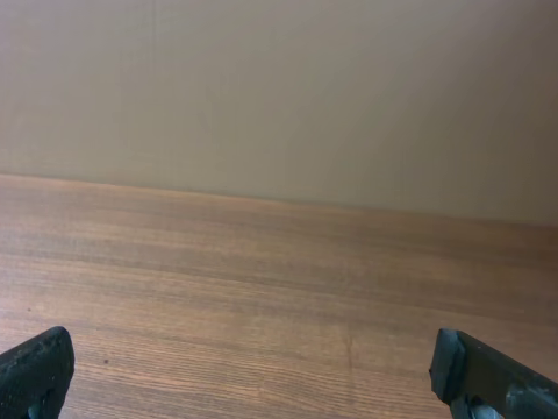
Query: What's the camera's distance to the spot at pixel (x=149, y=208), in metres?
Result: 0.565 m from the camera.
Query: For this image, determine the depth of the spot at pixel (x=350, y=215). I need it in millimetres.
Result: Its depth is about 605 mm.
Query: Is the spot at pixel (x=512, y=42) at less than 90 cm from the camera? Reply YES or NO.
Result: YES.
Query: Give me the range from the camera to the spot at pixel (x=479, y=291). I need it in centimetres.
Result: The camera is 45.3 cm from the spot at pixel (x=479, y=291).
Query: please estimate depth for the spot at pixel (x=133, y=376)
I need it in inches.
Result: About 11.8 in from the camera.
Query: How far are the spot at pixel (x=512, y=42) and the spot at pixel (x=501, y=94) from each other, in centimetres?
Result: Roughly 6.9 cm in a straight line.
